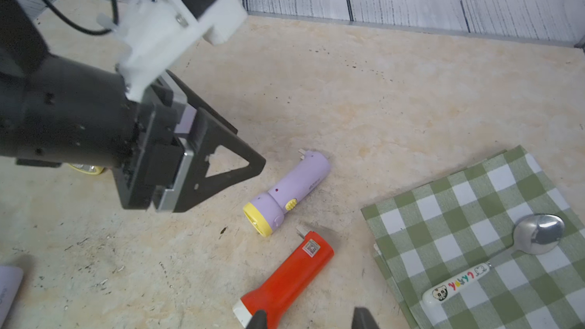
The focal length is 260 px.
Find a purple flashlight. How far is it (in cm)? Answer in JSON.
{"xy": [266, 209], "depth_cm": 29.7}
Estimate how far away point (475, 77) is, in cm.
42.4
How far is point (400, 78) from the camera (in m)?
0.431
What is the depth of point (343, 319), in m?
0.278
